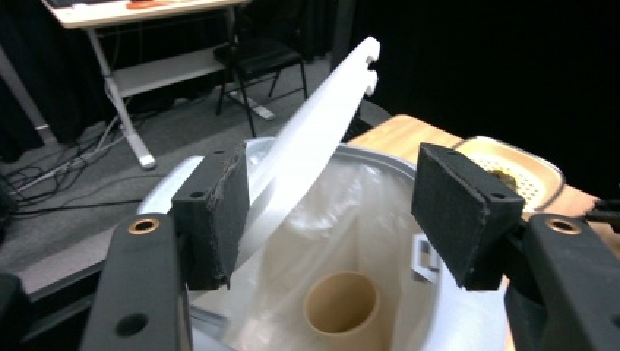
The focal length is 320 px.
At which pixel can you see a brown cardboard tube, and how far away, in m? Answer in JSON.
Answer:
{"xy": [341, 310], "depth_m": 0.334}

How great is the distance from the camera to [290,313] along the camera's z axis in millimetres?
341

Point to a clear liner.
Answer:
(380, 220)

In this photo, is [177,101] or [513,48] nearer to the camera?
[513,48]

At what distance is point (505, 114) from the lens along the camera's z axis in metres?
1.09

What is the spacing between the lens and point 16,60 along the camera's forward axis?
59.94 inches

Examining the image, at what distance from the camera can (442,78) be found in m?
1.25

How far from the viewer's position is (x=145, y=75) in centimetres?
180.2

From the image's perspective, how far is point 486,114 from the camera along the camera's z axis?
3.774 feet

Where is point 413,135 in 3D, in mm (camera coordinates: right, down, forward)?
(243, -92, 734)

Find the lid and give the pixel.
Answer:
(315, 138)

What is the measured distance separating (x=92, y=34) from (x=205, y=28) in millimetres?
721

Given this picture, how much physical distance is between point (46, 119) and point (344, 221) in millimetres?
2080

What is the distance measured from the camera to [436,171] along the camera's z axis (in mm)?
94

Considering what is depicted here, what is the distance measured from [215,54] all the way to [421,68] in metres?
1.18

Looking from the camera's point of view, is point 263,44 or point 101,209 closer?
point 101,209

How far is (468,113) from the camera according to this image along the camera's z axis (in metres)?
1.20

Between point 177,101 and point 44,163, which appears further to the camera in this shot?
point 177,101

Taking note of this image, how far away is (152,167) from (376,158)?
1679 mm

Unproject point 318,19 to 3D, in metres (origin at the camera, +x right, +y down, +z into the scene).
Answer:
(0.078, -1.281, 2.604)
